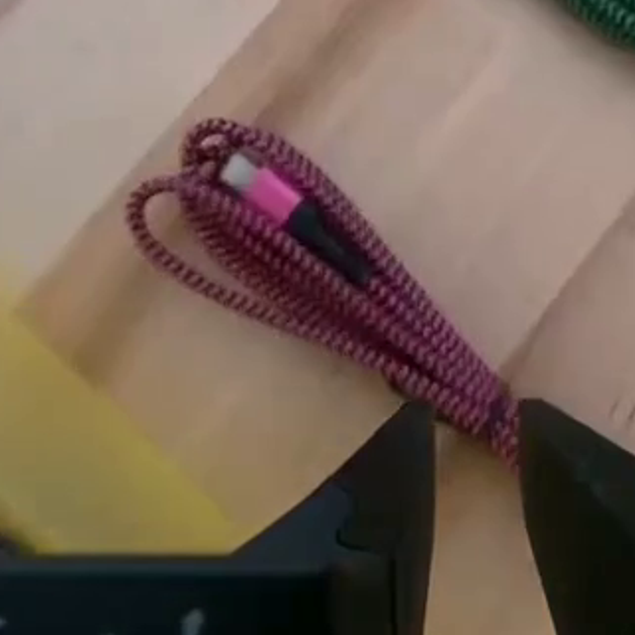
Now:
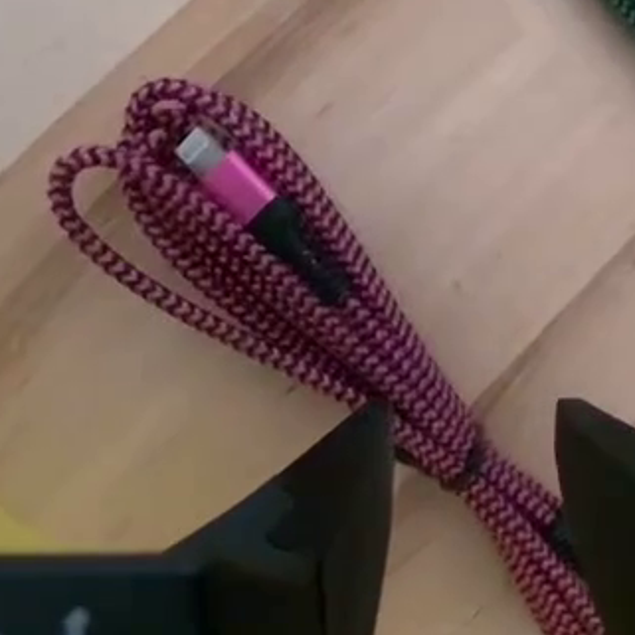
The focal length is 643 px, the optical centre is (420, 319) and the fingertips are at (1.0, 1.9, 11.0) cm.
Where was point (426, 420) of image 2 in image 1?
[454, 379]
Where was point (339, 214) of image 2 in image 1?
[358, 211]
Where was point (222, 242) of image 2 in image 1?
[263, 241]
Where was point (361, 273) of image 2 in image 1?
[380, 259]
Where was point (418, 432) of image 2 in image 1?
[449, 391]
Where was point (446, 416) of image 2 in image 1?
[469, 374]
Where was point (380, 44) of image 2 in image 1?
[380, 74]
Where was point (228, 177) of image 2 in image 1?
[264, 188]
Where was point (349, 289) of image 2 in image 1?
[371, 272]
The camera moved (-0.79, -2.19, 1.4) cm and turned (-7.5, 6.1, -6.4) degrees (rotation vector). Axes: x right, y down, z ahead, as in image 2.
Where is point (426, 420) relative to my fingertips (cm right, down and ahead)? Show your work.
Match in image 1: (454, 379)
Lens distortion: small
With the camera's turn undone = (454, 379) rotated by (7.5, -6.1, 6.4) degrees = (383, 294)
Parallax in y = 294 − 420 = -126 px
Pixels from centre = 294 − 319 = -25 px
Depth = (focal length × move down − pixels from centre × move ahead) ÷ parallax = (643 × (-2.19) − (-25) × 1.4) ÷ (-126) = (-1408.17 − (-35)) ÷ (-126) = -1373.17 ÷ (-126) = 10.9 cm
Right of the camera = (x − centre x) × depth ÷ focal length = (426 − 420) × 10.9 ÷ 643 = 0.1 cm
Down from the camera = (y − centre y) × depth ÷ focal length = (420 − 319) × 10.9 ÷ 643 = 1.7 cm
Offset = (right, down, depth) − fingertips = (0.1, 1.7, 10.9) − (1.0, 1.9, 11.0) = (-0.9, -0.2, -0.1) cm
If I closed now, would that point be between the fingertips? yes
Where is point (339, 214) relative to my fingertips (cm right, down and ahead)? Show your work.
Match in image 1: (358, 211)
Lens distortion: small
With the camera's turn undone = (358, 211) rotated by (7.5, -6.1, 6.4) degrees = (303, 109)
Parallax in y = 109 − 214 = -105 px
Pixels from centre = 109 − 319 = -210 px
Depth = (focal length × move down − pixels from centre × move ahead) ÷ parallax = (643 × (-2.19) − (-210) × 1.4) ÷ (-105) = (-1408.17 − (-294)) ÷ (-105) = -1114.17 ÷ (-105) = 10.6 cm
Right of the camera = (x − centre x) × depth ÷ focal length = (339 − 420) × 10.6 ÷ 643 = -1.3 cm
Down from the camera = (y − centre y) × depth ÷ focal length = (214 − 319) × 10.6 ÷ 643 = -1.7 cm
Offset = (right, down, depth) − fingertips = (-1.3, -1.7, 10.6) − (1.0, 1.9, 11.0) = (-2.3, -3.6, -0.4) cm
If I closed now, would that point be between the fingertips? no
